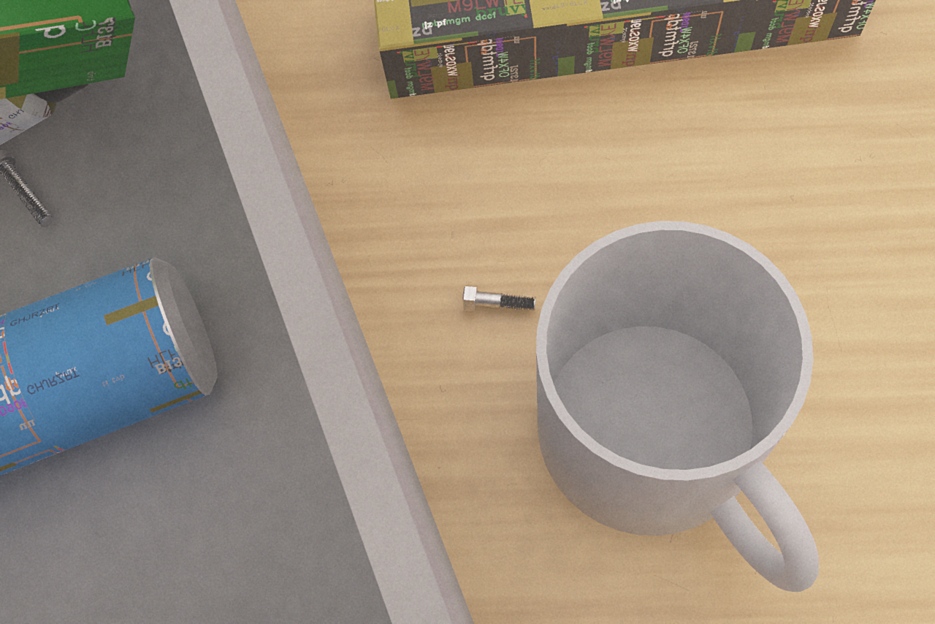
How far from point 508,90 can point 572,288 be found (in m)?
0.14

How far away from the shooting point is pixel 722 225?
449 mm

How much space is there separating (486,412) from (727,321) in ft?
0.31

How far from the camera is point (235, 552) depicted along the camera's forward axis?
1.354 feet

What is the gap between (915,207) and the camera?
447 millimetres

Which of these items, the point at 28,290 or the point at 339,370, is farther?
the point at 28,290

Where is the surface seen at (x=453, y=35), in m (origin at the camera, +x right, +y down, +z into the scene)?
(-0.005, -0.106, 0.443)

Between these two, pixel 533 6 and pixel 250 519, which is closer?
pixel 250 519

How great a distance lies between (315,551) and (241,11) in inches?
9.31

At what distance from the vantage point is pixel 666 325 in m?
0.43

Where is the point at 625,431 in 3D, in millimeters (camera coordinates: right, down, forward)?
(57, 43, 419)

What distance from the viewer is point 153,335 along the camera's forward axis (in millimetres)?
389

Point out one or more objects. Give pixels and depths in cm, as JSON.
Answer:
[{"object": "bolt", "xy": [23, 189], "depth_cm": 46.3}]

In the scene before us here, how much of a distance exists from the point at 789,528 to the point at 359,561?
0.15 meters

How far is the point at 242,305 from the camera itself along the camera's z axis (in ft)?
1.47

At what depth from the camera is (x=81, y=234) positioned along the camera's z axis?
46.2 centimetres

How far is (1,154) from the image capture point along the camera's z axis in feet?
1.53

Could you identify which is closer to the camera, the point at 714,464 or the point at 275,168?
the point at 275,168
